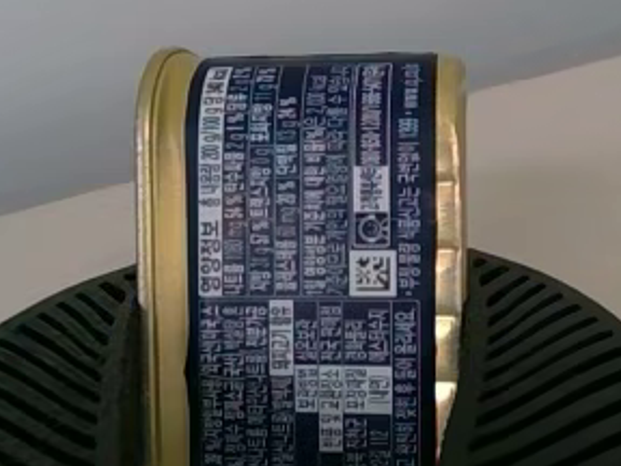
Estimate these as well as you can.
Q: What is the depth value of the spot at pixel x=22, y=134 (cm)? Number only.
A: 37.4
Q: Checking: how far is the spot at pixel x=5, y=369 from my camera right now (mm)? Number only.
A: 106
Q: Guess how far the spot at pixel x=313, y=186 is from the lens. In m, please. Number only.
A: 0.114
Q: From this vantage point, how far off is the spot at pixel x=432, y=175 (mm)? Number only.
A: 112
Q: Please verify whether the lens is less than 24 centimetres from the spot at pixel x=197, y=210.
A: Yes
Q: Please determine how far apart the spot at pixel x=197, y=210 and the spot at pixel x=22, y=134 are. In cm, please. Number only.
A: 28.2
